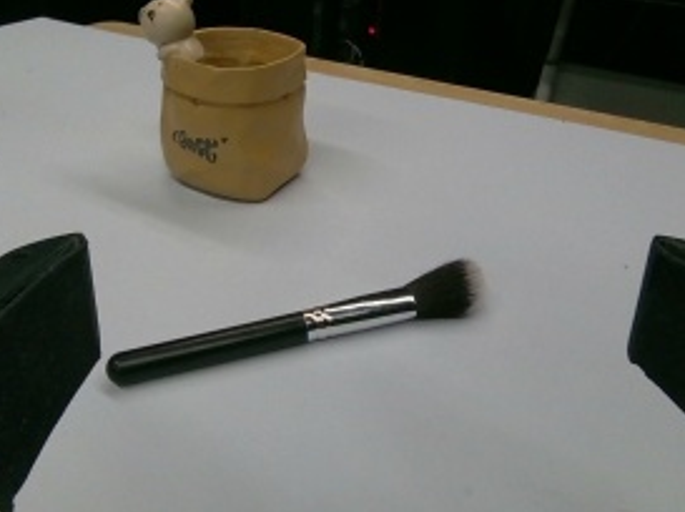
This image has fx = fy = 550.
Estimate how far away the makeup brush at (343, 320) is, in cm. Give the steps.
Real size: about 14.2 cm
Edges: (112, 383), (473, 285)
Apparent size = sqrt((473 - 112)^2 + (383 - 285)^2) = 374 px
Depth = focal length * real size / apparent size = 550 * 14.2 / 374 = 20.9 cm
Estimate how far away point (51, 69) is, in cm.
49.7
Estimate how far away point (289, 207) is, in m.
0.30
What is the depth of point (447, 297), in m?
0.22
